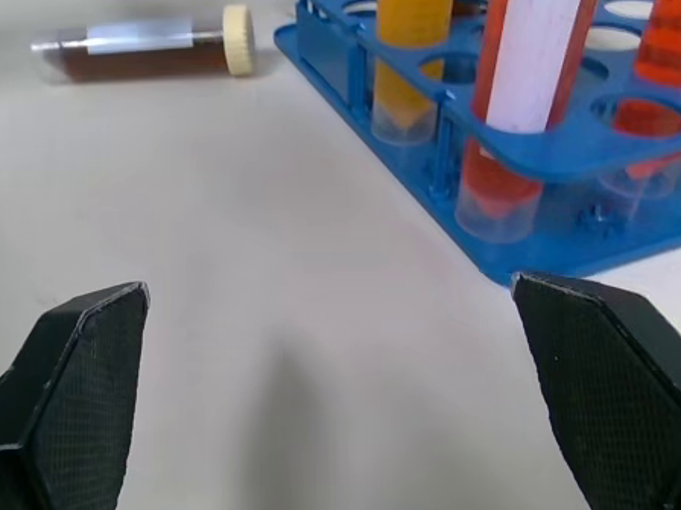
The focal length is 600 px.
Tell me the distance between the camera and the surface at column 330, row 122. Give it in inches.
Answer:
11.1 inches
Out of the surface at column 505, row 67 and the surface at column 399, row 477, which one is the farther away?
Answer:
the surface at column 505, row 67
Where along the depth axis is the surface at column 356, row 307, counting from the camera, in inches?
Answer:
7.4 inches
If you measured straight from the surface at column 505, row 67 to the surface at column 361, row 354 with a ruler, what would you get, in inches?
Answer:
3.6 inches
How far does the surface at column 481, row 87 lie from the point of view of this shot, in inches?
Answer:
7.5 inches
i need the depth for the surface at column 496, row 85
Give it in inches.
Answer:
7.2 inches
